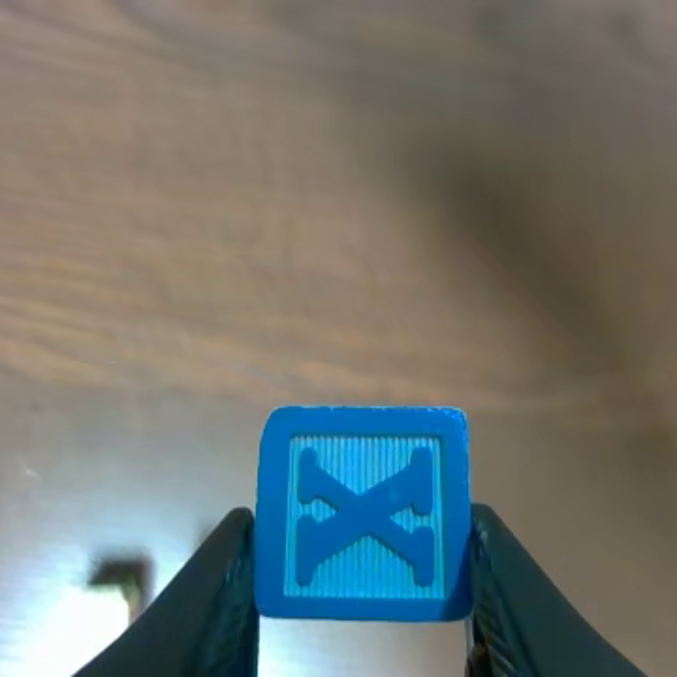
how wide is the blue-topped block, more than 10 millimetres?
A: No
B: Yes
B
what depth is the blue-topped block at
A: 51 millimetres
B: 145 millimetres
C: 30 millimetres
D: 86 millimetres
D
